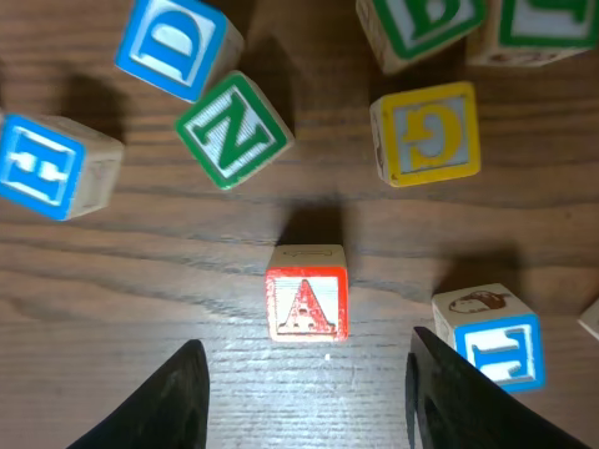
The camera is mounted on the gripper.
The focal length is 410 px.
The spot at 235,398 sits 190 millimeters from the camera.
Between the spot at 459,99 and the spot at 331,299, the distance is 80 millimeters.
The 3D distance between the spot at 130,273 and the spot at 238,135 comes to 88 millimeters.
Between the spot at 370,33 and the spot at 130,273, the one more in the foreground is the spot at 370,33.
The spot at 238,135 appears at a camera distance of 136 millimeters.
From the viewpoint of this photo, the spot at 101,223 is 176 millimeters away.
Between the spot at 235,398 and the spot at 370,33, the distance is 168 millimeters.
